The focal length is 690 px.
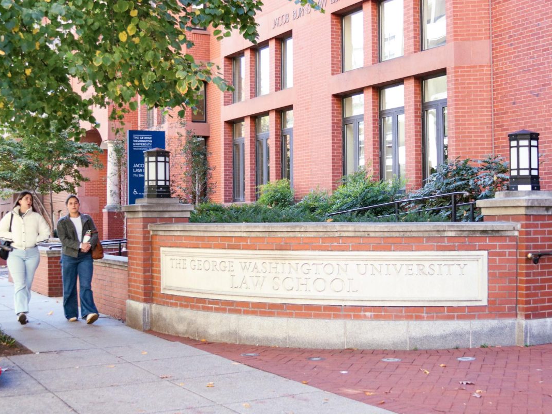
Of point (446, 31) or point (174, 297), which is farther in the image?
point (446, 31)

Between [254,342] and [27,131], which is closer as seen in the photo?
[254,342]

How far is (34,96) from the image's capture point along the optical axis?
28.1ft

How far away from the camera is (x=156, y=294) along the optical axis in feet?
31.7

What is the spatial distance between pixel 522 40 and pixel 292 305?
7.83 m

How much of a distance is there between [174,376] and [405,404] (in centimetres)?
231

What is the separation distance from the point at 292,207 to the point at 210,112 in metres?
9.10

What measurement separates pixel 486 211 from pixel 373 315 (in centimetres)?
189

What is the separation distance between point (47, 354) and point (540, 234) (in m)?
5.79

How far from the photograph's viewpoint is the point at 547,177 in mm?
12572

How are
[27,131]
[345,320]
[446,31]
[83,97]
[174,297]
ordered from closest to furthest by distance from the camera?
[345,320] < [174,297] < [27,131] < [446,31] < [83,97]

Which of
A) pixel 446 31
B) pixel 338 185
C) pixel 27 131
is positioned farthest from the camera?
pixel 338 185

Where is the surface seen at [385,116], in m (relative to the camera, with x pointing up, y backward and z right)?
(2.09, -15.96, 2.51)

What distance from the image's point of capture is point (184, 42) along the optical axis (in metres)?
9.55

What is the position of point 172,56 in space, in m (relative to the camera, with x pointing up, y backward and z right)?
(2.00, -9.26, -1.38)

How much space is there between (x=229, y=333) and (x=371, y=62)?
923 centimetres

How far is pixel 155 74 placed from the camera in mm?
9054

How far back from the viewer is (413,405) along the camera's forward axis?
5.57m

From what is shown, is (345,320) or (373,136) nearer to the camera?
(345,320)

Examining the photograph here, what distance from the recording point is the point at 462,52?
45.0 feet

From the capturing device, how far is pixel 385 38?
1592cm

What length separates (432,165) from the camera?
14790mm

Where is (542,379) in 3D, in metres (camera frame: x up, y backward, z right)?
(-1.57, -6.32, 2.43)
